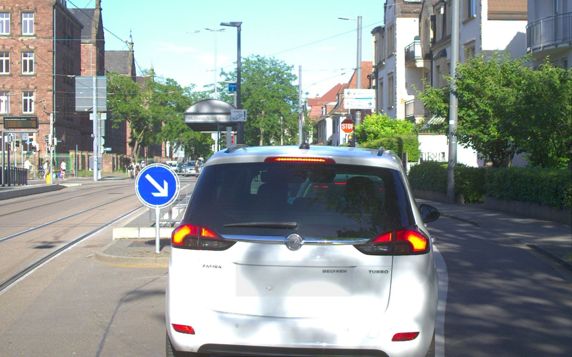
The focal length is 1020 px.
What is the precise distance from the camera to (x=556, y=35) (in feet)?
126

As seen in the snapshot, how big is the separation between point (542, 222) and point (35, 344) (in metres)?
18.0

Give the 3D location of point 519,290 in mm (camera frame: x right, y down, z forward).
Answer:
(2909, 1419, 12618)

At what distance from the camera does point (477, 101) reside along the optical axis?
34620mm

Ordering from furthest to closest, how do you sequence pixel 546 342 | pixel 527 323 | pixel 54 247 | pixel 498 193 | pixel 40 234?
pixel 498 193 > pixel 40 234 > pixel 54 247 > pixel 527 323 > pixel 546 342

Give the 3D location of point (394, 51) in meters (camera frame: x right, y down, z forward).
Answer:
(7.72, -8.59, 71.37)

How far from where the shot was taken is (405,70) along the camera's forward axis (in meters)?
67.5

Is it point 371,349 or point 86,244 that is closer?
point 371,349

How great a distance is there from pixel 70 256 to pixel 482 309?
7.49m

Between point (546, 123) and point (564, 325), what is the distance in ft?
64.2

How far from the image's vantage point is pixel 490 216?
2748cm

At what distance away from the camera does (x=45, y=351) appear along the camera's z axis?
8.06 m

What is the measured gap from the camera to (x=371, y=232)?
624 cm

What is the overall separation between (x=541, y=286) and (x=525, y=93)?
17909 mm

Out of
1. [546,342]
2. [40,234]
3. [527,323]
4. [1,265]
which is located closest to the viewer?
[546,342]

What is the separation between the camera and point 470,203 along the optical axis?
34.1 m

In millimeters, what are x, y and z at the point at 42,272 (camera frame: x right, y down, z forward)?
(-3284, 1323, 13861)

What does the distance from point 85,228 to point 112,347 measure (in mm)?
14393

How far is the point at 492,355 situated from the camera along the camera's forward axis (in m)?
8.48

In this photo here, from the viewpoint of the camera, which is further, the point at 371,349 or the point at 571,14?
the point at 571,14

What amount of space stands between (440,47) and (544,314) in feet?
175

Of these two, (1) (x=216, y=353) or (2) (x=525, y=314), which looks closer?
(1) (x=216, y=353)

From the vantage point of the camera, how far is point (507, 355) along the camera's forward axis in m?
8.34
